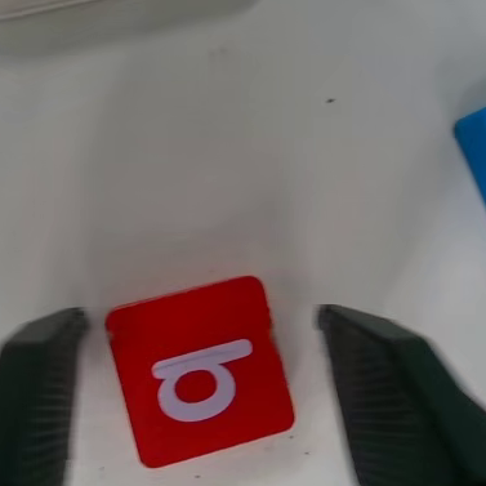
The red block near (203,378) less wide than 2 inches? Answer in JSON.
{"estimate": true}

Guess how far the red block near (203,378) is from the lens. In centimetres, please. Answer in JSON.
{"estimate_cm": 9.8}

